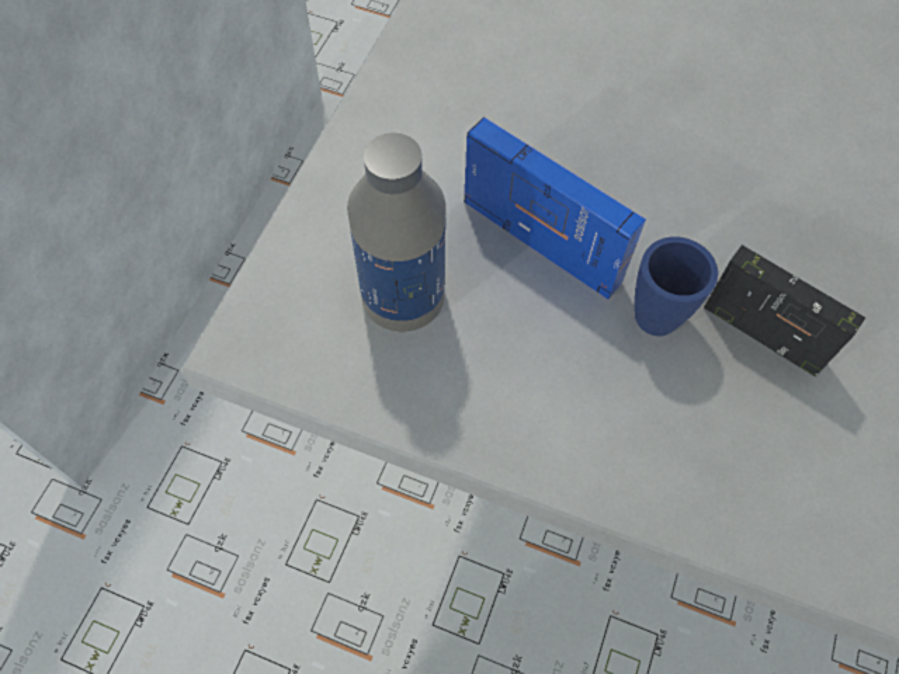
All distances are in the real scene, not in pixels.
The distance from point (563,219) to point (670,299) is 85 millimeters.
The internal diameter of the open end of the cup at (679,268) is 37 millimeters.
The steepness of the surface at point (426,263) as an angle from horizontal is 90 deg.
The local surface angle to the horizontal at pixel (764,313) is 90 deg.
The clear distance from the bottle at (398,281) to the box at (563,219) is 56 millimeters.
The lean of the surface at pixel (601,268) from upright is 0 deg.
